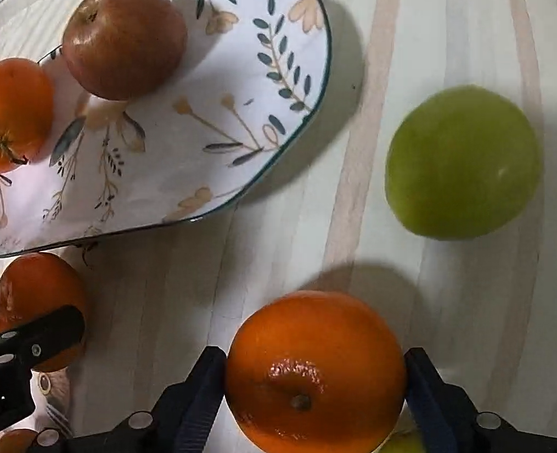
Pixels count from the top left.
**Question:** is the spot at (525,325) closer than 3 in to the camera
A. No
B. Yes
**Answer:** A.

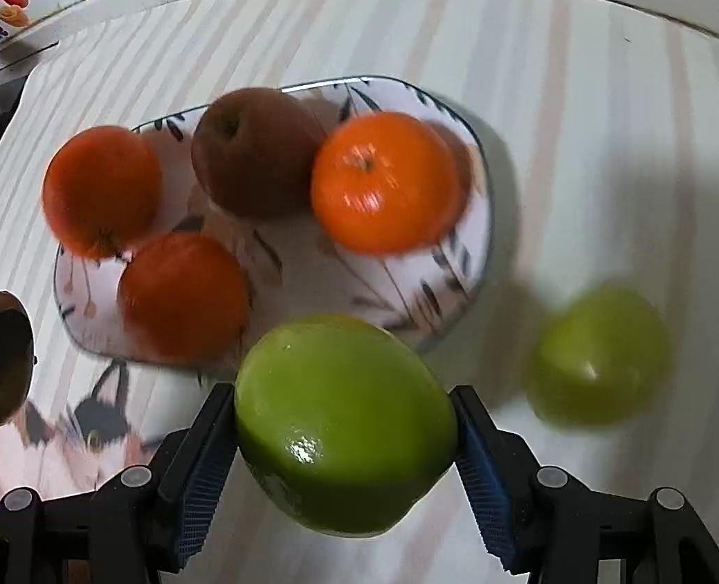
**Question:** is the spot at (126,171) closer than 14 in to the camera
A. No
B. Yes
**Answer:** B.

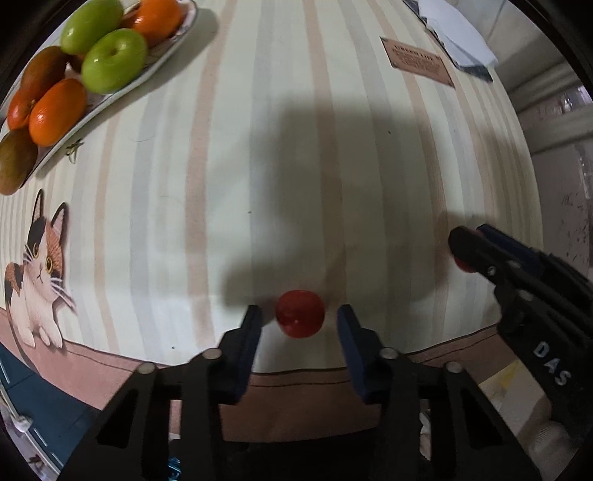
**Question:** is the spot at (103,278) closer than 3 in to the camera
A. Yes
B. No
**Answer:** B.

